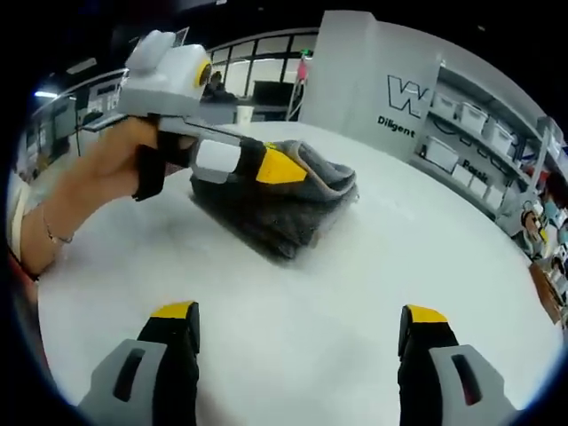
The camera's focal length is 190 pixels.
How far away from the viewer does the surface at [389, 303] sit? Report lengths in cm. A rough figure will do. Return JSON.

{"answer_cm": 16}

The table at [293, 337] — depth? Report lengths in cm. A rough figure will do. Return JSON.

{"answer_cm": 13}

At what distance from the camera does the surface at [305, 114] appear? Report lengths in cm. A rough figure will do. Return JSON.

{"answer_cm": 248}

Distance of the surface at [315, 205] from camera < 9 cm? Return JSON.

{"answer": false}

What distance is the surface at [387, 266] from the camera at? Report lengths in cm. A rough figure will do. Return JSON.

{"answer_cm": 20}

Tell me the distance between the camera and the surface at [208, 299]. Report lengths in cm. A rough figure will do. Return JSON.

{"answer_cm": 14}

